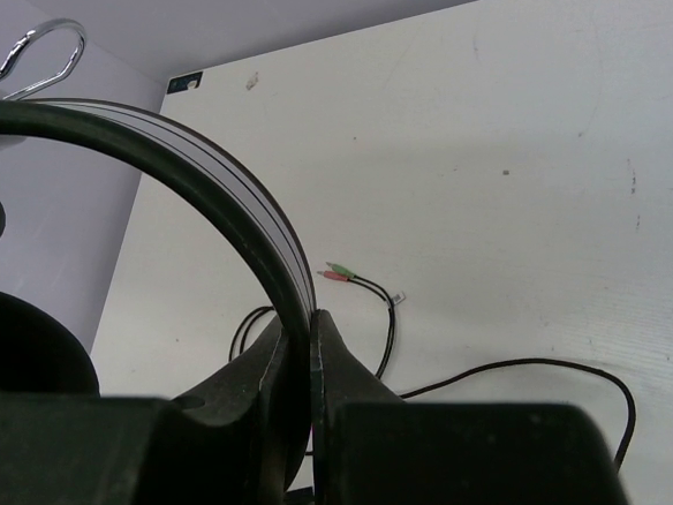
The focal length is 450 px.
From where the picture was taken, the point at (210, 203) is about 4 inches away.
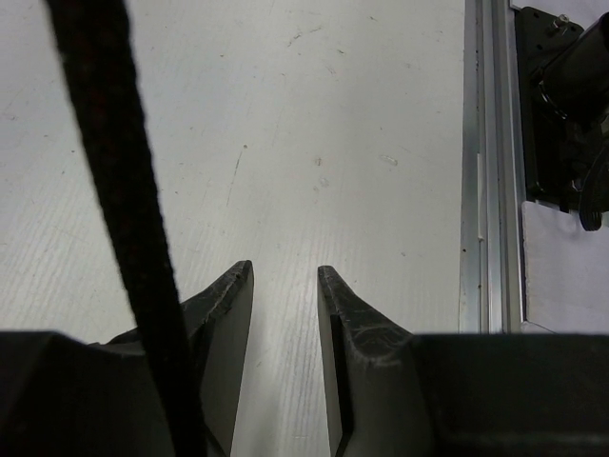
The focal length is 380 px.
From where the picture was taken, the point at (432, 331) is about 9 inches away.
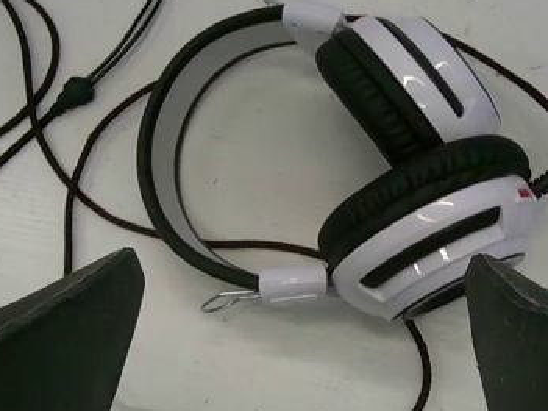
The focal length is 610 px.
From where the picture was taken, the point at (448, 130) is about 10 inches away.
